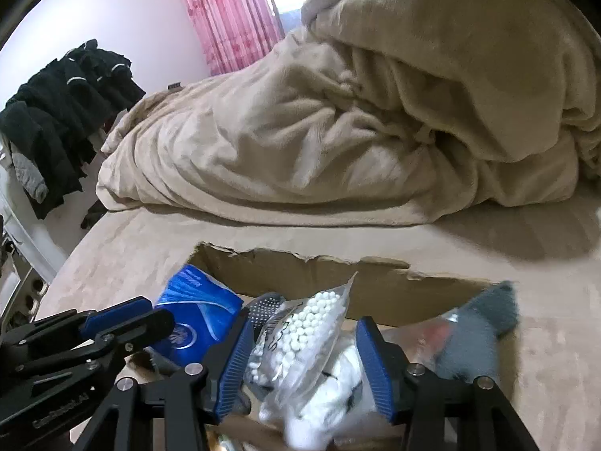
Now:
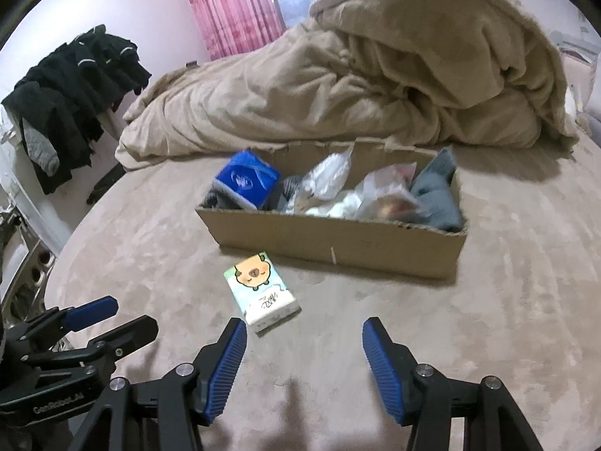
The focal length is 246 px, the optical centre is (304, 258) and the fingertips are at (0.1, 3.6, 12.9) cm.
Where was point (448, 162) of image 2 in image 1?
[508, 306]
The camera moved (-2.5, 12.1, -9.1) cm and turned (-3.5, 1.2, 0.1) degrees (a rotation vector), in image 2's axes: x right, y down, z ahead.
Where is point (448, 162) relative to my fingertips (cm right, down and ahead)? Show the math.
Match in image 1: (508, 306)
Lens distortion: too large to triangulate
Estimated depth ≈ 20.3 cm
Right of the camera ≈ 14.4 cm
Down from the camera ≈ -9.6 cm
Offset = (right, down, depth) − fingertips = (14.4, -9.6, 20.3) − (0.1, 3.6, 12.9) = (14.3, -13.2, 7.4) cm
Between the fingers? no
